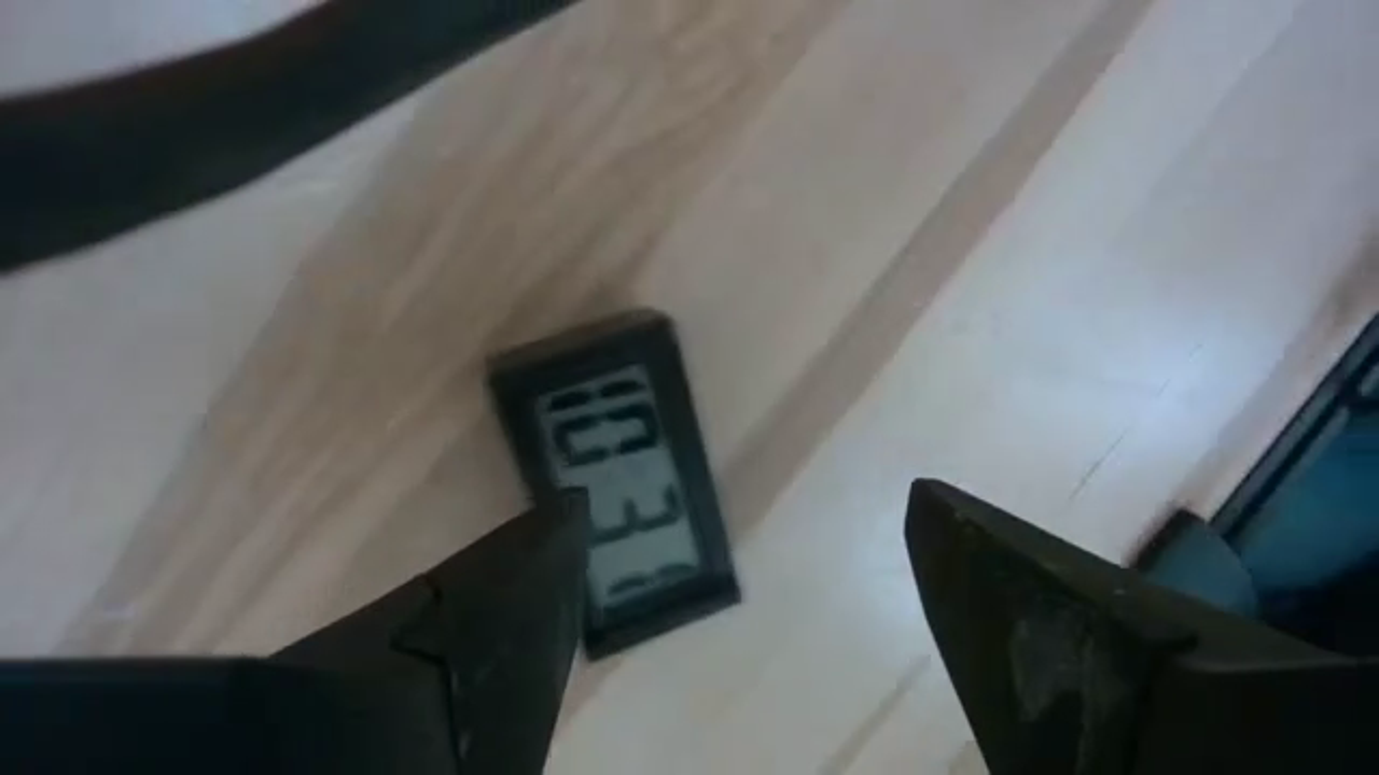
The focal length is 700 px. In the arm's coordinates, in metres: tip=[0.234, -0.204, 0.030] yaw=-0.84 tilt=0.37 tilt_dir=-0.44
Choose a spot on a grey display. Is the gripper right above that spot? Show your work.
Grey display: at (625, 485)
Where the gripper would land: (696, 464)
Gap right in the picture ≈ -0.014 m
Gap up in the picture ≈ -0.002 m
Picture right, in the arm's axes = (cos(yaw), sin(yaw)) = (cos(-0.84), sin(-0.84)) = (0.667, -0.745)
Picture up, in the arm's axes = (-sin(yaw), cos(yaw)) = (0.745, 0.667)
Move = gap right × picture right + gap up × picture up = -0.014 × (0.667, -0.745) + (-0.002) × (0.745, 0.667) = (-0.011, 0.009) m
Target = tip + move = (0.234, -0.204) + (-0.011, 0.009) = (0.223, -0.195) m
Distance to move = √((-0.011)² + 0.009²) = 0.014 m
Lined up (within 0.02 m)? 0.014 < 0.02, so yes
